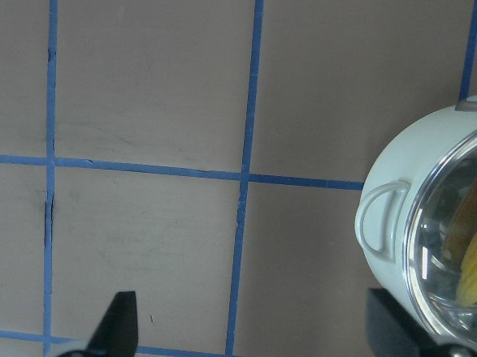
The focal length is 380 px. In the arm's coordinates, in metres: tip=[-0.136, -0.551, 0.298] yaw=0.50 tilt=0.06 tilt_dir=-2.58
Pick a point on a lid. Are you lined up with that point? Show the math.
Lid: pixel (440, 251)
Going straight down, the gripper lands at: (244, 184)
Error right in the picture: about 0.210 m
Error up in the picture: about -0.066 m
Picture right, in the arm's axes = (cos(yaw), sin(yaw)) = (cos(0.50), sin(0.50)) = (0.878, 0.479)
Picture up, in the arm's axes = (-sin(yaw), cos(yaw)) = (-0.479, 0.878)
Move = error right * picture right + error up * picture up = 0.210 * (0.878, 0.479) + (-0.066) * (-0.479, 0.878) = (0.216, 0.043) m
Goal = tip + move = (-0.136, -0.551) + (0.216, 0.043) = (0.080, -0.508) m
Length of the move = sqrt(0.216^2 + 0.043^2) = 0.220 m
Lined up (within 0.02 m)? 0.220 >= 0.02, so no
